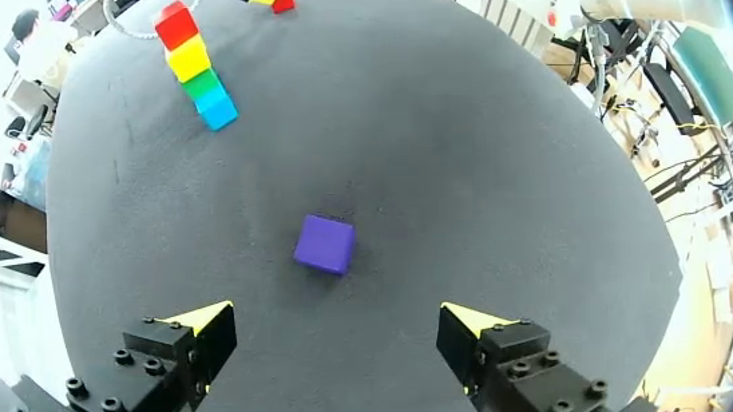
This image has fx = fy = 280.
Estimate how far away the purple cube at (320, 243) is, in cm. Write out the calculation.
Actual size ≈ 3.3 cm
Edges: (300, 238), (351, 251)
Size in pixels = √((351 − 300)² + (251 − 238)²) = 53 px
Distance from the camera = focal length × actual size / size in pixels = 280 × 3.3 / 53 = 17.4 cm
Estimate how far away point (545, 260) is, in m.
0.176
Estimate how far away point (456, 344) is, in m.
0.087
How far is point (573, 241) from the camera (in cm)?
17.6
